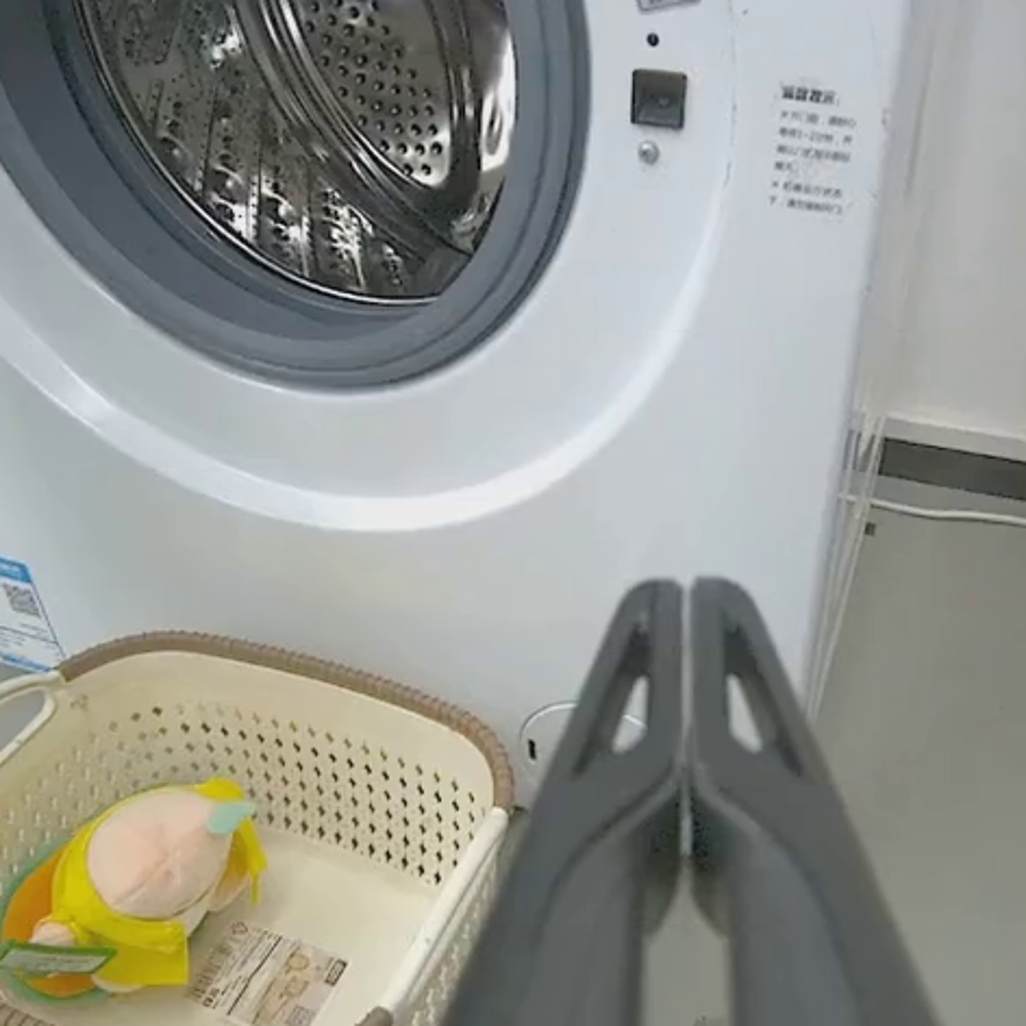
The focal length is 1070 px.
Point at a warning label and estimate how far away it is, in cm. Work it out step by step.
Pixel: (814, 127)
Edge pixels: (807, 211), (821, 86)
Apparent size = √((821 - 807)² + (211 - 86)²) = 126 px
True size ≈ 4.5 cm
Depth = focal length · true size / apparent size = 1070 · 4.5 / 126 = 38.2 cm
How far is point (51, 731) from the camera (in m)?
0.61
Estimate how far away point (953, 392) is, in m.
1.02
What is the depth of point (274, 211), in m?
0.60
